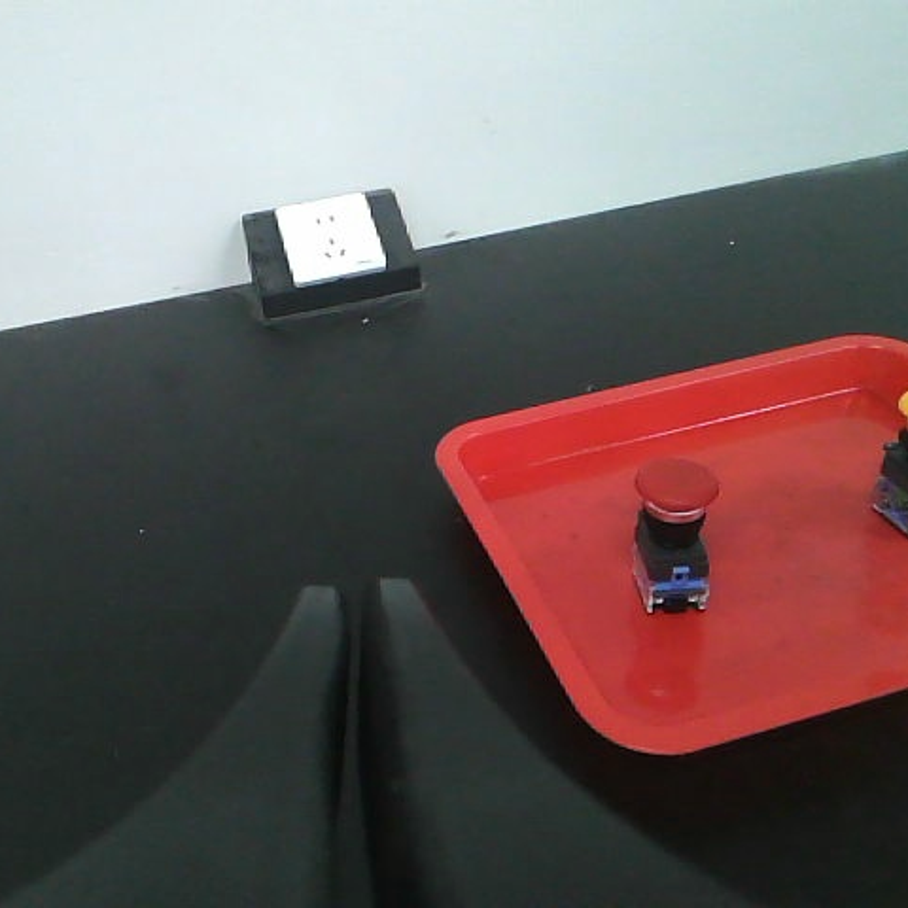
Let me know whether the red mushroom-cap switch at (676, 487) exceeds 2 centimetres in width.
Yes

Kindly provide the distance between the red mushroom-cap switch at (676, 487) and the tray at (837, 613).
Around 11.0 centimetres.

